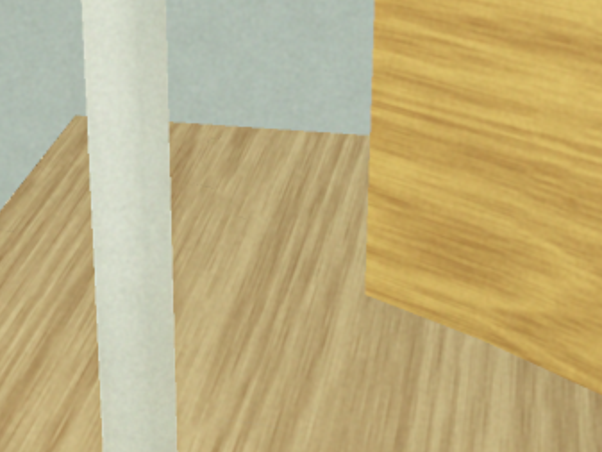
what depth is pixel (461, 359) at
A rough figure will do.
around 65 cm
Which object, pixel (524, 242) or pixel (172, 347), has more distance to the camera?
pixel (172, 347)
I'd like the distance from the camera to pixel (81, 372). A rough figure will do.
around 64 cm
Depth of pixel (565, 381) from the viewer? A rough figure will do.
around 64 cm
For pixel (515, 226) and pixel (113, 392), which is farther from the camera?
pixel (113, 392)
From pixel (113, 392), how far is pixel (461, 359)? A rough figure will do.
around 25 cm
